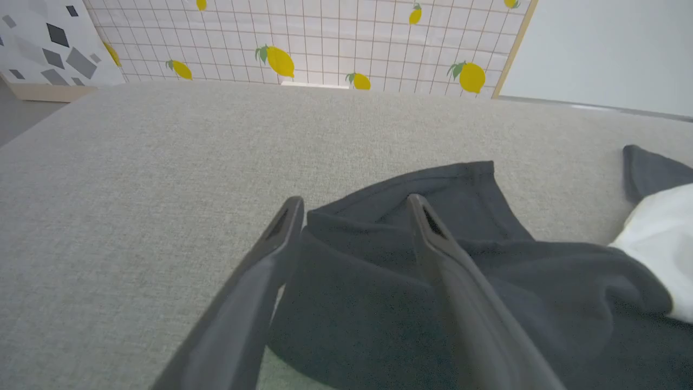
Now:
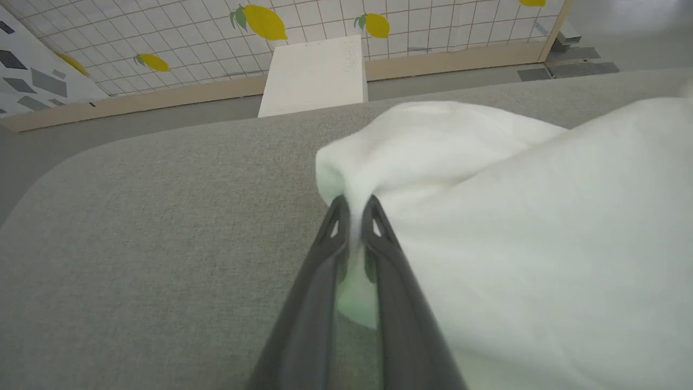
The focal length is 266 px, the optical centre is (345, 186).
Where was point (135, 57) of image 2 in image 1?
[167, 62]
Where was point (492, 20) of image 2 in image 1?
[443, 97]
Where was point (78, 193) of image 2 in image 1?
[146, 90]
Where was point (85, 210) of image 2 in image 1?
[153, 96]
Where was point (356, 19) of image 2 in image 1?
[347, 75]
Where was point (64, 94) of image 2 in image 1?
[89, 76]
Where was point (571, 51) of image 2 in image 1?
hidden
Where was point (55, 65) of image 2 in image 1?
[96, 50]
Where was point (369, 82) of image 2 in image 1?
hidden
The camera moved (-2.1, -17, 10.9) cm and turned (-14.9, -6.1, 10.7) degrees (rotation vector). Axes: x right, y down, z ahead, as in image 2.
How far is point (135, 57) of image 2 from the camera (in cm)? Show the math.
Same point in image 1: (167, 62)
Lens distortion: too large to triangulate
Estimated depth ~ 68.3 cm
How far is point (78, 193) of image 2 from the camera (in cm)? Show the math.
Same point in image 1: (146, 90)
Lens distortion: too large to triangulate
Estimated depth ~ 22.0 cm
